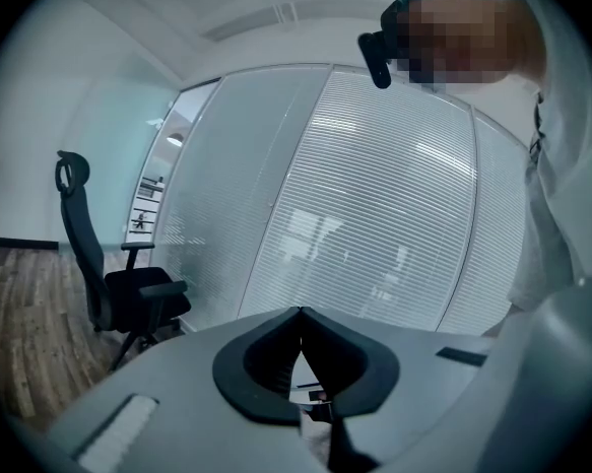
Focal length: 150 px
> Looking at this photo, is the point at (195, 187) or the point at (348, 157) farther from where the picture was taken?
the point at (195, 187)
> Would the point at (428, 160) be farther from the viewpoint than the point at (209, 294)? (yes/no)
no
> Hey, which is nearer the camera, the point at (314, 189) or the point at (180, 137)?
the point at (314, 189)
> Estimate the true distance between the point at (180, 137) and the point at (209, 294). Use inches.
86.8 inches
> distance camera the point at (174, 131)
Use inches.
65.9 inches
